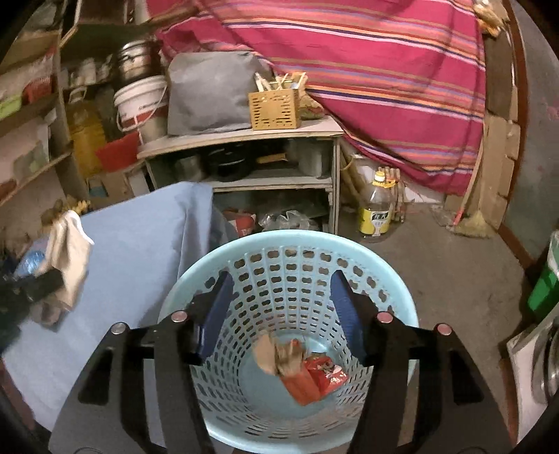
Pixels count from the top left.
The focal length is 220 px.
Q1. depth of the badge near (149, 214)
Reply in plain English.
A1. I can't spot any badge.

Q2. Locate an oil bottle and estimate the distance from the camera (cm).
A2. (377, 209), 91.6cm

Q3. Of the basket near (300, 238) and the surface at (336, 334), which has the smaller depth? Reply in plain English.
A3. Going with the basket near (300, 238).

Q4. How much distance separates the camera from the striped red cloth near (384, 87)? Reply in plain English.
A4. It's about 77.0cm away.

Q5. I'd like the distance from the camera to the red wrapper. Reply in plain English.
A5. That's 28.4cm.

